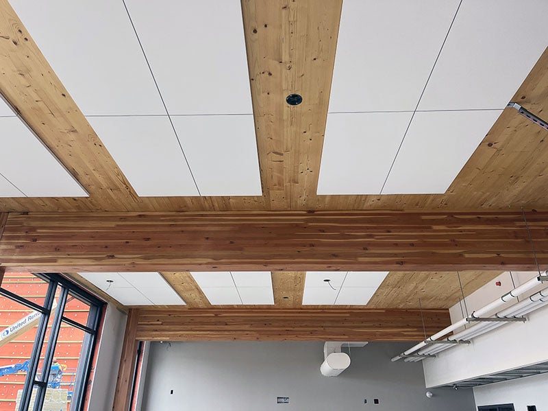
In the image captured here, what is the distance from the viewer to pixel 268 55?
231cm

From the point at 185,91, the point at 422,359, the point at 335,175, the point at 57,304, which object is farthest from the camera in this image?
the point at 422,359

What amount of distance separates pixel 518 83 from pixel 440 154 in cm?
75

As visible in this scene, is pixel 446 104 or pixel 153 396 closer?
pixel 446 104

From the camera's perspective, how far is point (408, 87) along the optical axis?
96.7 inches

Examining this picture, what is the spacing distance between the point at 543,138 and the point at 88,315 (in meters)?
6.48

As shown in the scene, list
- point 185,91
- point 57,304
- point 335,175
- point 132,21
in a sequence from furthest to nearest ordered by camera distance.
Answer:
point 57,304
point 335,175
point 185,91
point 132,21

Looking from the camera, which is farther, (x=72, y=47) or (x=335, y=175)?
(x=335, y=175)

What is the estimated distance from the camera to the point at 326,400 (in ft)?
28.5

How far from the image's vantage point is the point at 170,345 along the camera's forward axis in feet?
30.0

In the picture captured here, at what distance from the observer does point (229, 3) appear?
6.45 ft

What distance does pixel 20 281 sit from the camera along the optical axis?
516 cm

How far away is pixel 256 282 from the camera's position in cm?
593

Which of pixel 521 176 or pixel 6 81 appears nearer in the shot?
pixel 6 81

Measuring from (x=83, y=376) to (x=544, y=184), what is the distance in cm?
651

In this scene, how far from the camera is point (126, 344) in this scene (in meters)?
7.42

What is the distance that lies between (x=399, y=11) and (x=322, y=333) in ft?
20.0

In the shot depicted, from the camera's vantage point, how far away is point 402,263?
3.78 meters

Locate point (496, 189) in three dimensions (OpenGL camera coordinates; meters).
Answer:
(1.85, 0.14, -3.60)

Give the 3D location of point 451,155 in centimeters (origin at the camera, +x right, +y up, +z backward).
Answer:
(127, 36, -308)

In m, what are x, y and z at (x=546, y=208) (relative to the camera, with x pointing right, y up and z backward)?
(2.46, -0.03, -3.90)

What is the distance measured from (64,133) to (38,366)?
389 centimetres

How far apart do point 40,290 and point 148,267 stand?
2.52 meters
